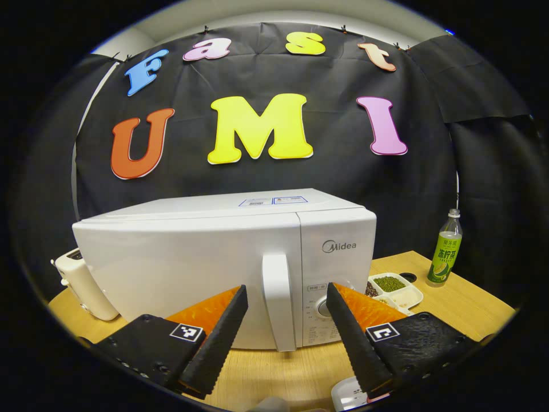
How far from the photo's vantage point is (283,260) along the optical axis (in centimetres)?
14.1

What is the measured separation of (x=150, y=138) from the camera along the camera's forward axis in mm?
493

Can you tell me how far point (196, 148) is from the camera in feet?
1.71

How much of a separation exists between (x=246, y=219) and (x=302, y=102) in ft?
1.91

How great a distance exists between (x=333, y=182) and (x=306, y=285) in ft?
1.50

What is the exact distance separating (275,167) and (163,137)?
1.353 ft

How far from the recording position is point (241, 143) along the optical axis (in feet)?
1.76

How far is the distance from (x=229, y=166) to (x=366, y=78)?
2.284 feet

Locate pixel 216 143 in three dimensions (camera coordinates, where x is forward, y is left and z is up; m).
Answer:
(0.526, 0.186, 0.222)

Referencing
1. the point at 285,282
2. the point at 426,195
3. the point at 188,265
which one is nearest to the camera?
the point at 285,282

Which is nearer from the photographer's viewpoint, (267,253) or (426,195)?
(267,253)

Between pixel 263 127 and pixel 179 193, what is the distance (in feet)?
1.16

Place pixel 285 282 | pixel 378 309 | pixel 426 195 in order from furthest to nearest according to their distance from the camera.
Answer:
pixel 426 195
pixel 285 282
pixel 378 309

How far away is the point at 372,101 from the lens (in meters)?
0.52

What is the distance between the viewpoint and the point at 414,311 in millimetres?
209

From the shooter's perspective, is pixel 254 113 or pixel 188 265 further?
pixel 254 113

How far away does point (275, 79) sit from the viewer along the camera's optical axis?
52.4 cm

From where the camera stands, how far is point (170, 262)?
0.14 metres

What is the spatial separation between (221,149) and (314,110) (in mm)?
344

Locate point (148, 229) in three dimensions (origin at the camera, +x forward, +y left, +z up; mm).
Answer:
(142, 119, -24)

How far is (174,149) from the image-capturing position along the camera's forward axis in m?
0.51

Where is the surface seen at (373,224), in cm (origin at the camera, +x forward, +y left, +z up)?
(14.3, -8.7, -1.8)

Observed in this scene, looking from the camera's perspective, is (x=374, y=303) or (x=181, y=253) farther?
(x=181, y=253)
